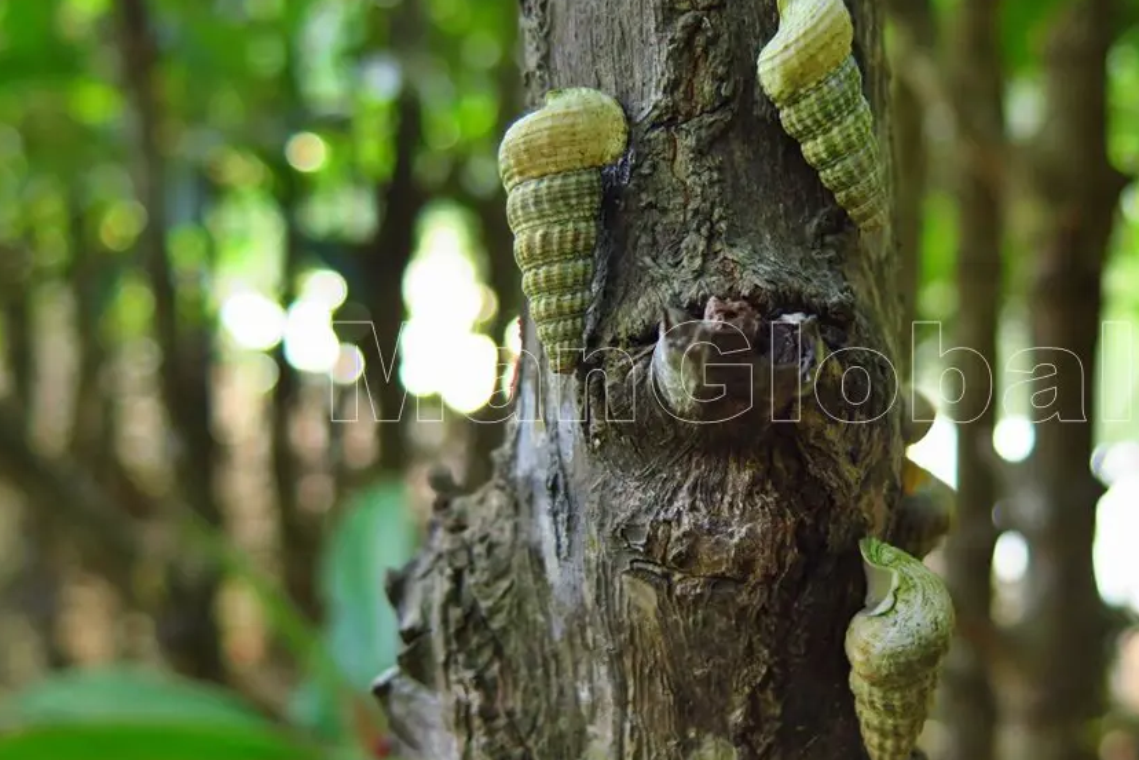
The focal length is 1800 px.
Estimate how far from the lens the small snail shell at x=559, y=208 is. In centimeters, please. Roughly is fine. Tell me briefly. 19 centimeters, roughly.
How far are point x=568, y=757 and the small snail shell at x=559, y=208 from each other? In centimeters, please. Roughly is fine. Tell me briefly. Somewhere around 6 centimeters.
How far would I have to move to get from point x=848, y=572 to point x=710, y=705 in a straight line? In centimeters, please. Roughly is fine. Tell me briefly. Estimated: 2 centimeters.
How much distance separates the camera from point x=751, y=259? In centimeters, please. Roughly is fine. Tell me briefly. Depth: 18 centimeters.
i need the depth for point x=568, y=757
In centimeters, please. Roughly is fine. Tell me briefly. About 20 centimeters from the camera.
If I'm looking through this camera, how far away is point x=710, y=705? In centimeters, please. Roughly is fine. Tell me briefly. Looks like 19 centimeters.
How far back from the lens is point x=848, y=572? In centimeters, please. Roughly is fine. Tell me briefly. Looks like 19 centimeters.
